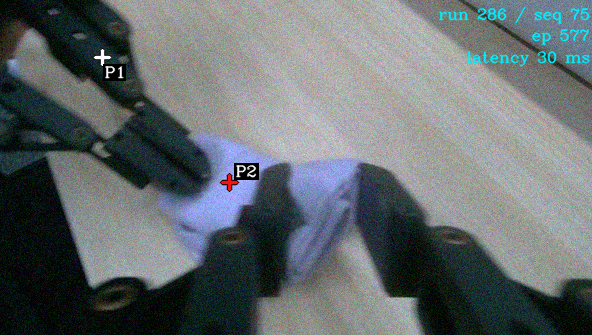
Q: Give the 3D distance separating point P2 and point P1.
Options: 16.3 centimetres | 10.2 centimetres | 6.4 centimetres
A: 6.4 centimetres
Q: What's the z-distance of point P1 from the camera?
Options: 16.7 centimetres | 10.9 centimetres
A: 10.9 centimetres
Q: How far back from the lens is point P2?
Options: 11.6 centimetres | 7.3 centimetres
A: 11.6 centimetres
